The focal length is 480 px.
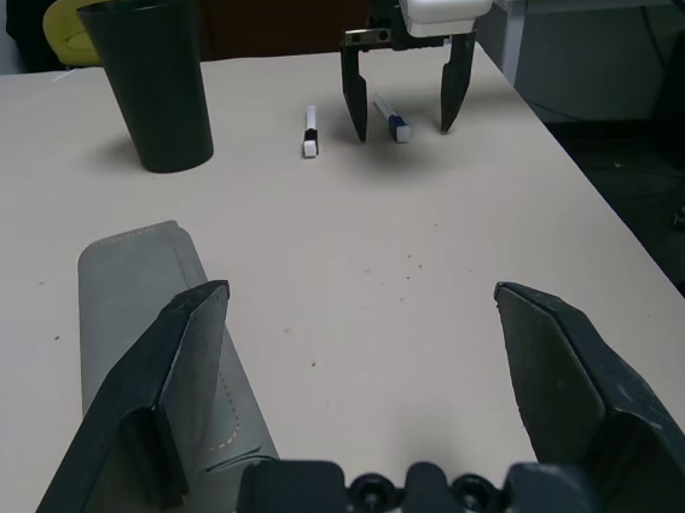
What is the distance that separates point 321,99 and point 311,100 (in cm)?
1.1

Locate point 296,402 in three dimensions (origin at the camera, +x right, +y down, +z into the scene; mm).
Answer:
(-18, 57, 186)

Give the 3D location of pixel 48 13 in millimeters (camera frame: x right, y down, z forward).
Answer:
(-938, -777, 1488)

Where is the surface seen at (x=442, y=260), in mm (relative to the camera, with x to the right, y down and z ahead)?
(54, 2, 256)

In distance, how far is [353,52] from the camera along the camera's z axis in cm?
35.0

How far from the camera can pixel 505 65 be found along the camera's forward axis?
1392mm

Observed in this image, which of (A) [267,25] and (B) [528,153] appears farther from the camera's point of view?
(A) [267,25]

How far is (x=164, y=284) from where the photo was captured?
21.1 cm

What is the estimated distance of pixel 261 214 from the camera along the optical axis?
0.310m

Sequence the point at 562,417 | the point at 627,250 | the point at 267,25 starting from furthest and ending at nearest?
the point at 267,25 → the point at 627,250 → the point at 562,417

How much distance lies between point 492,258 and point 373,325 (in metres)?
0.079

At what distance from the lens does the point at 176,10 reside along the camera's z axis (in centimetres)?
31.5

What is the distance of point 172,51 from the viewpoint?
32.6cm

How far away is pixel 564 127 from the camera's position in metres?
2.061

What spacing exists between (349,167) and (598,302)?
200 mm

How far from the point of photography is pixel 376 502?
0.195 ft

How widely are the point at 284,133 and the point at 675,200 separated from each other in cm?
172.2

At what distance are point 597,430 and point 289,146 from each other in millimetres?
357

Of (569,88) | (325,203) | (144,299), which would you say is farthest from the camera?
(569,88)

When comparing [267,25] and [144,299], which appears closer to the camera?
[144,299]

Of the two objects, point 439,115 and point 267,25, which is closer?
point 439,115

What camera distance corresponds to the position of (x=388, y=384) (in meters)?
0.190

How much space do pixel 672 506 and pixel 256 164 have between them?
0.347 meters
